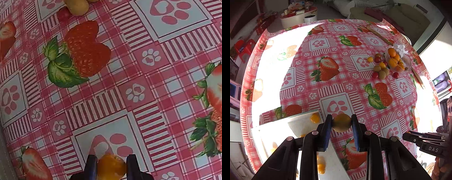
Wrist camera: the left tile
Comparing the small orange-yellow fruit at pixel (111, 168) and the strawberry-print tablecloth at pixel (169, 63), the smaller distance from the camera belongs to the small orange-yellow fruit.
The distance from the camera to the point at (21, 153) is 205mm.
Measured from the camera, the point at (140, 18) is 177mm away.
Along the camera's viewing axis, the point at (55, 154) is 185mm out.
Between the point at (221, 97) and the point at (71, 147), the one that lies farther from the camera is the point at (71, 147).
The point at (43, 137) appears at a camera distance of 194mm.
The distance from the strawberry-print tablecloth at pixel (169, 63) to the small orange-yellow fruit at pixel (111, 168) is 112mm.
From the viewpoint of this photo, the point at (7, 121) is 221mm away.
